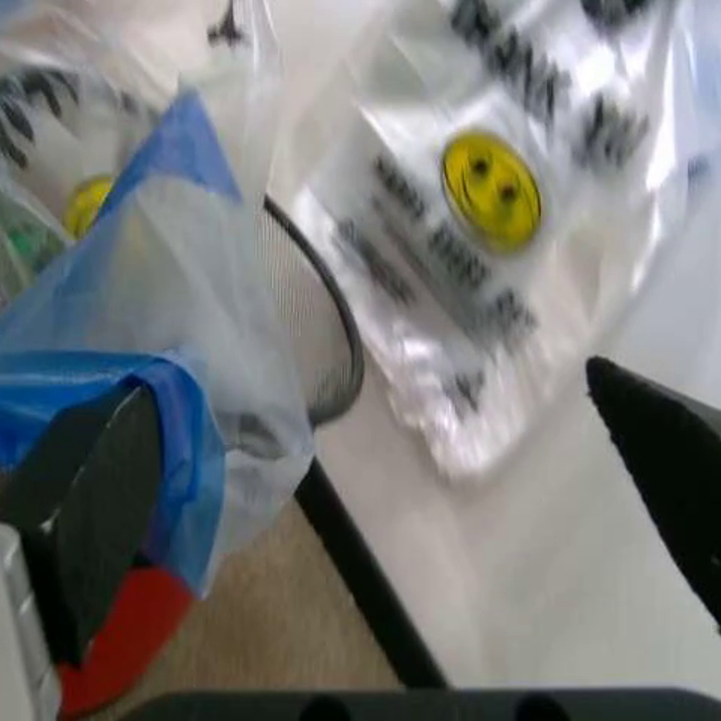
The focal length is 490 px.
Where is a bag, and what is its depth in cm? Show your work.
Position in the image: (509, 150)
Endpoints: (348, 63), (636, 292)
Apparent size = √((636 - 348)² + (292 - 63)²) = 368 px
Actual size ≈ 32.3 cm
Depth = focal length · actual size / apparent size = 490 · 32.3 / 368 = 43.0 cm
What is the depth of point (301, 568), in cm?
57.8
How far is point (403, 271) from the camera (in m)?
0.515
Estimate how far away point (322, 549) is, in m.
0.612
